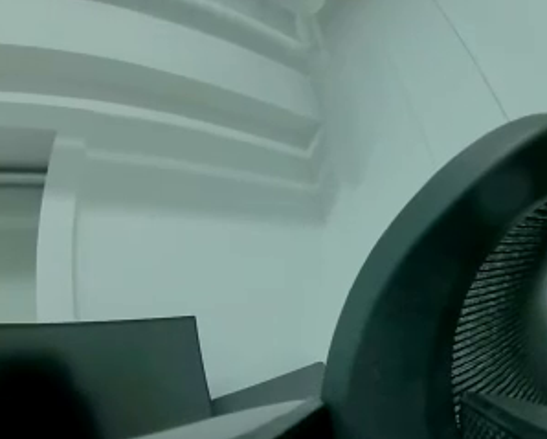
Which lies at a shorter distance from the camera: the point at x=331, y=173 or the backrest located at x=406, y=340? backrest located at x=406, y=340
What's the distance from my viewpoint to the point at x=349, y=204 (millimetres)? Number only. 1180
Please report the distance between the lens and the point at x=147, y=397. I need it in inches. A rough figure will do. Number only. 21
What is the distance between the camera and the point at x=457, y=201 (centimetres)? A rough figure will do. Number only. 8
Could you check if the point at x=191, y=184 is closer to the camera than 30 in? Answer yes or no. no
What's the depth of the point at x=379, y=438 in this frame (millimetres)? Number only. 77
